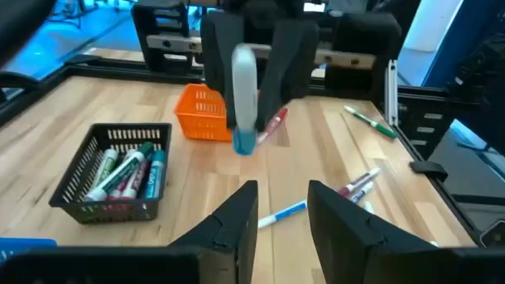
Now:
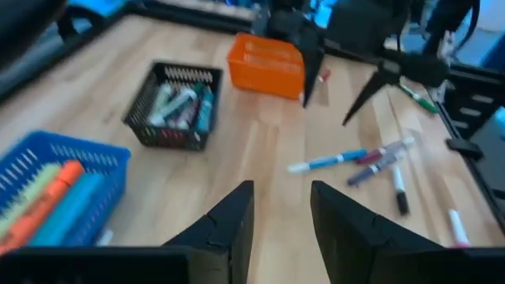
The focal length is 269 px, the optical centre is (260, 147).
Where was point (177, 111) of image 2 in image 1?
[121, 178]
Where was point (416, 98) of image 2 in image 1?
[373, 125]
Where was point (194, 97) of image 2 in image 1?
[141, 159]
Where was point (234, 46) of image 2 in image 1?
[183, 98]
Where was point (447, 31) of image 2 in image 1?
[390, 60]
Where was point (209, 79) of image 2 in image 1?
[157, 137]
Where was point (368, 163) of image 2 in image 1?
hidden
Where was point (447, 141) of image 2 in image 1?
[411, 164]
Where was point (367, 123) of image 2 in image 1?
[330, 159]
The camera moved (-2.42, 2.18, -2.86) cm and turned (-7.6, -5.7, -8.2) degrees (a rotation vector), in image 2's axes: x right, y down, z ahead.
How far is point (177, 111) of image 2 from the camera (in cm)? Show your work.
In image 1: (121, 178)
Lens distortion: small
With the camera's turn undone = (121, 178) rotated by (7.6, 5.7, 8.2) degrees = (153, 124)
Parallax in x = 153 - 177 = -24 px
Pixels from centre = 153 - 260 = -107 px
Depth = (focal length * move right - pixels from centre * move ahead) / parallax = (269 * (-2.42) - (-107) * (-2.86)) / (-24) = (-650.98 - 306.02) / (-24) = -957 / (-24) = 39.9 cm
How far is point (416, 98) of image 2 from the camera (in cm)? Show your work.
In image 1: (373, 125)
Lens distortion: small
With the camera's turn undone = (373, 125) rotated by (7.6, 5.7, 8.2) degrees = (413, 106)
Parallax in y = 106 - 98 = 8 px, too small to triangulate
Depth by eye ~ 55.9 cm
